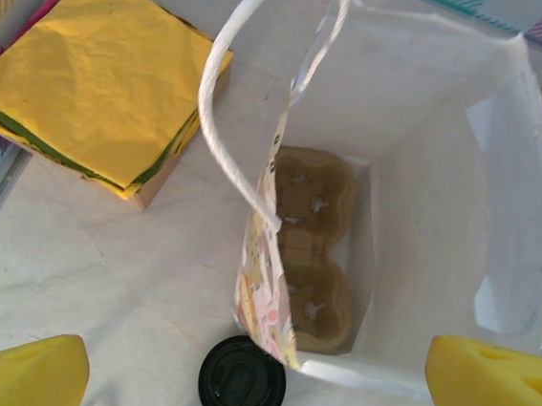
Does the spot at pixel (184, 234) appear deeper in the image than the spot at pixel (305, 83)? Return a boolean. true
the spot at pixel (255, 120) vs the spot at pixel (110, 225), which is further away spot at pixel (255, 120)
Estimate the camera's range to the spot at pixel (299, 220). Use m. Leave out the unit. 0.452
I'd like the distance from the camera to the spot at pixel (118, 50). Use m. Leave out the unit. 0.411
